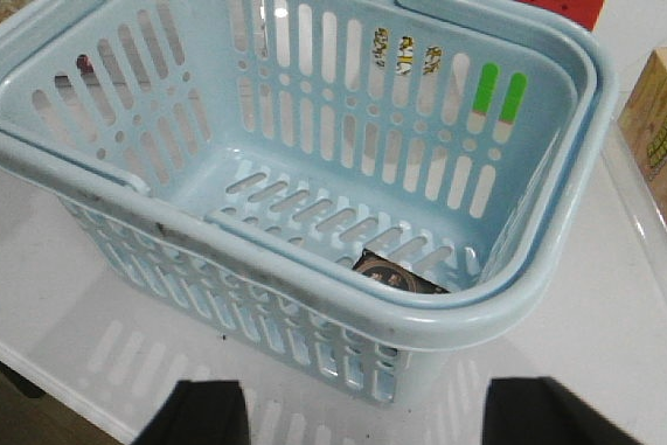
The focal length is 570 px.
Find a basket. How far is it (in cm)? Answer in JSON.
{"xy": [235, 145], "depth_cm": 51.5}
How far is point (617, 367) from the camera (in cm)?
41.5
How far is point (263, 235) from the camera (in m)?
0.241
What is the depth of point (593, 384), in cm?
40.7
